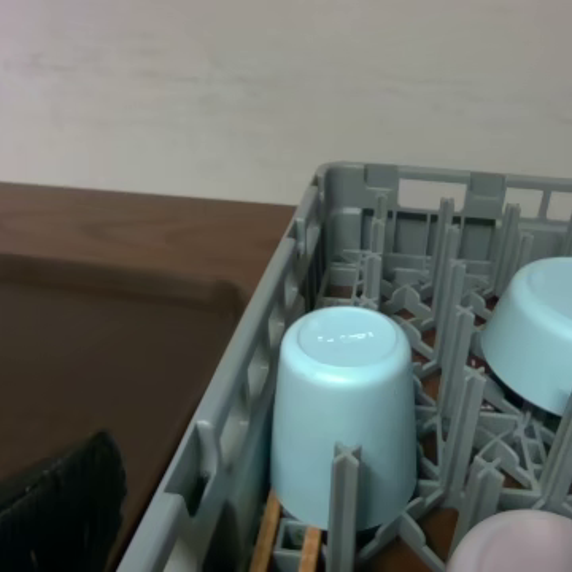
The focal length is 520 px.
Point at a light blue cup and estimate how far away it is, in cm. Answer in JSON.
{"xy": [345, 386], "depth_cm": 20.7}
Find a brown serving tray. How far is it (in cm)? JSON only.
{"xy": [27, 351], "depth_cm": 36.4}
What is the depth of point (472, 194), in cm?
46.2
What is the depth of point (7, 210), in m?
0.567
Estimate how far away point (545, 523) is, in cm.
15.4
